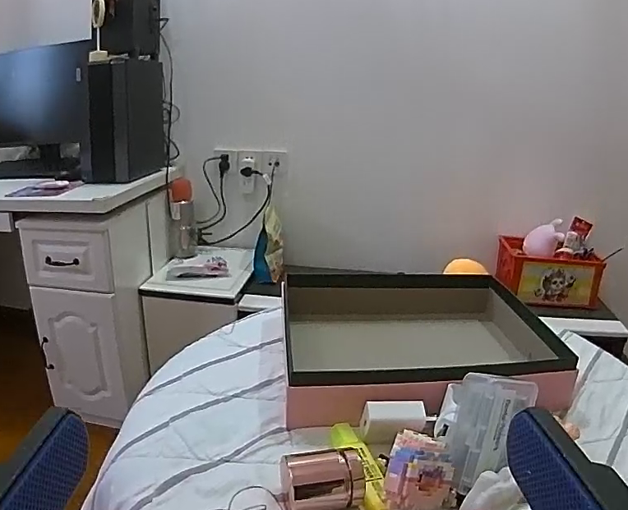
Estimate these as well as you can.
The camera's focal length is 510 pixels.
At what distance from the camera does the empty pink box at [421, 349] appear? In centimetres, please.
About 56.5 cm
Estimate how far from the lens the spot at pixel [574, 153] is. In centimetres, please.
About 153.1 cm
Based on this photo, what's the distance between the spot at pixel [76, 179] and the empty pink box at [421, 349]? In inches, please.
About 49.9 in
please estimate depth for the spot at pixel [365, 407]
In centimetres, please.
About 41.0 cm
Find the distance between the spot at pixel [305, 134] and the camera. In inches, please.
About 64.0 in
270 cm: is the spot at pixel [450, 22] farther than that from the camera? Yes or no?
No
